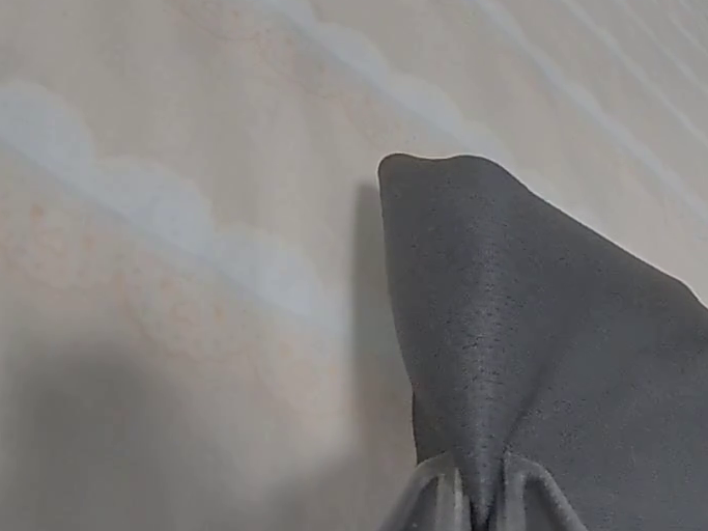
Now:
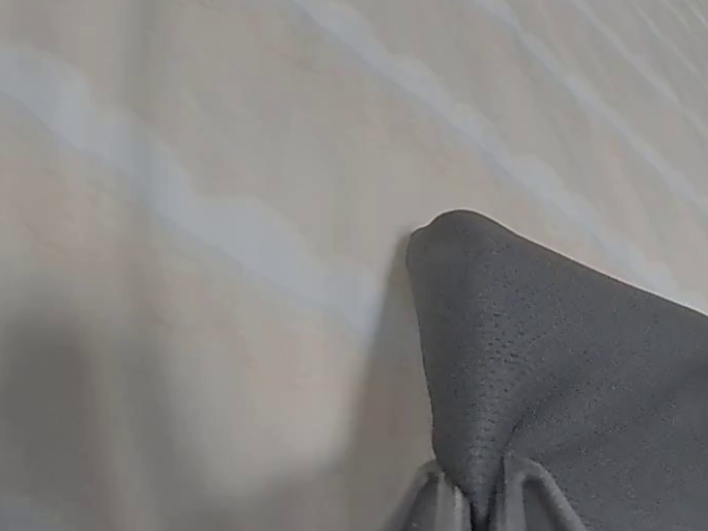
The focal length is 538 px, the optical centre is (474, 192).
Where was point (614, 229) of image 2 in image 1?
out of view
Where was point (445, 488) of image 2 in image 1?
on the gripper
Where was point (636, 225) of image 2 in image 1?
out of view
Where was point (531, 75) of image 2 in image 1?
out of view
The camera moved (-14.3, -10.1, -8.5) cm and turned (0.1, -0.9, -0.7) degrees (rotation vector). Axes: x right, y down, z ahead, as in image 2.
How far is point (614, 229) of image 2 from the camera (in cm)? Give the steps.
Match in image 1: out of view, so can't triangulate
Estimated depth ≈ 22.0 cm
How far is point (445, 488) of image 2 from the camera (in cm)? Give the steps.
Match in image 1: it moves with the camera, so can't triangulate
Estimated depth ≈ 7.9 cm
